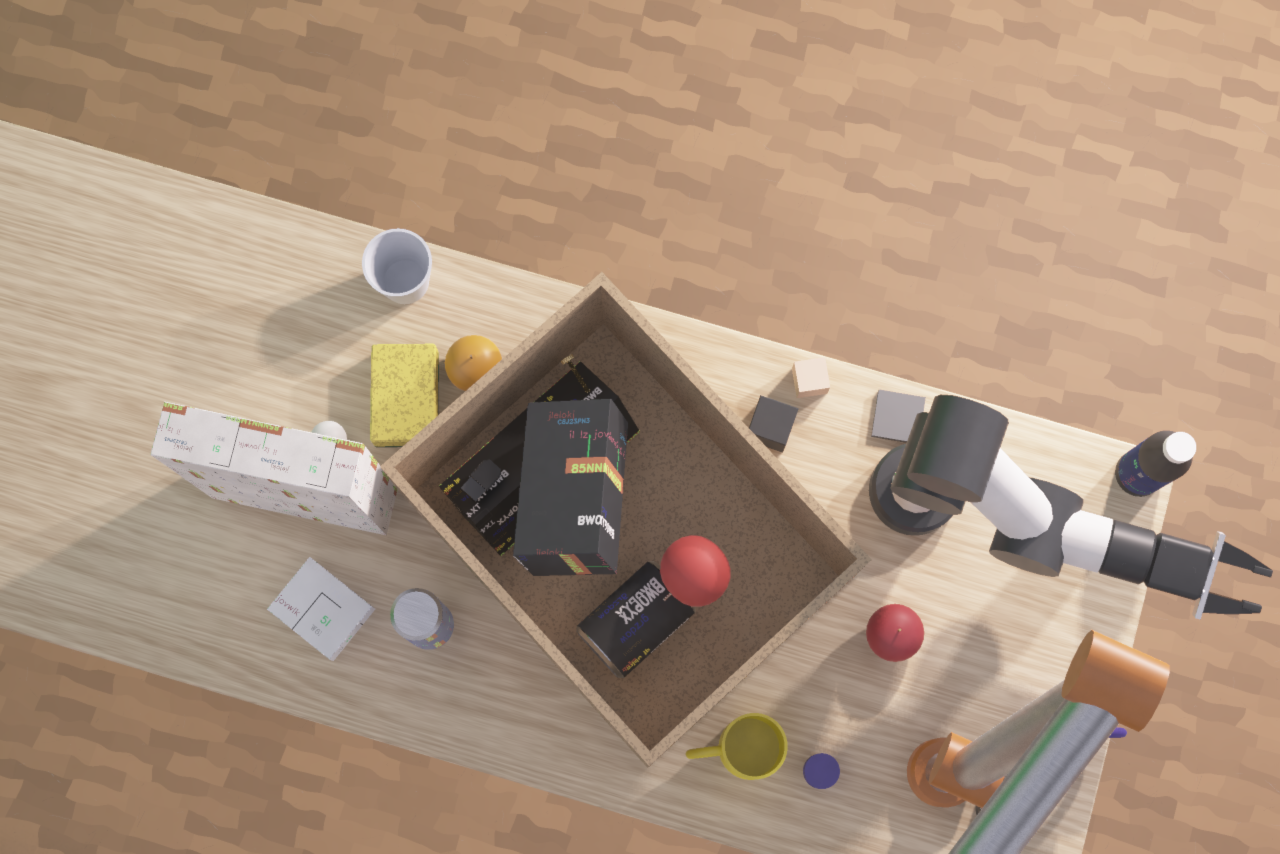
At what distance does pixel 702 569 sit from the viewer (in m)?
1.957

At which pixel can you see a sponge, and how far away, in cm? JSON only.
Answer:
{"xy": [402, 391], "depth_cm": 209.6}

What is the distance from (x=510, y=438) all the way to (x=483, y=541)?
0.128m

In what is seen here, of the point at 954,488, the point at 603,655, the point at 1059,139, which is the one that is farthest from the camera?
the point at 1059,139

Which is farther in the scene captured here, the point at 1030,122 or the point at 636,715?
the point at 1030,122

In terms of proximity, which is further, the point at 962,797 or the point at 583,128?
the point at 583,128

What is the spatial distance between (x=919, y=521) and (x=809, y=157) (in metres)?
1.162

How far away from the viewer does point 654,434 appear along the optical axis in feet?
6.963

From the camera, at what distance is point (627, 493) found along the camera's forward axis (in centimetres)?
211.0

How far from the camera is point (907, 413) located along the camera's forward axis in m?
2.121

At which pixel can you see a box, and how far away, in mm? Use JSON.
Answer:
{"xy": [571, 488], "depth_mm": 1931}

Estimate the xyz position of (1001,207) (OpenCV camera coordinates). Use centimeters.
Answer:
(57.6, -35.0, 309.1)

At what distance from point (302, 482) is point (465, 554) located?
19.0cm

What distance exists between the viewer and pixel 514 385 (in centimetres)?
205.7

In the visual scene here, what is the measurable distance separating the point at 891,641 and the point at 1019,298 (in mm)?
1168

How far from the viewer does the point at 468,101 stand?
3121 millimetres

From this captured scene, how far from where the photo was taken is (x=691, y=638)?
2.081 meters

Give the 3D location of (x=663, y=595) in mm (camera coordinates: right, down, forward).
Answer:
(24, 175, 2016)

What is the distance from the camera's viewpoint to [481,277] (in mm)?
2157
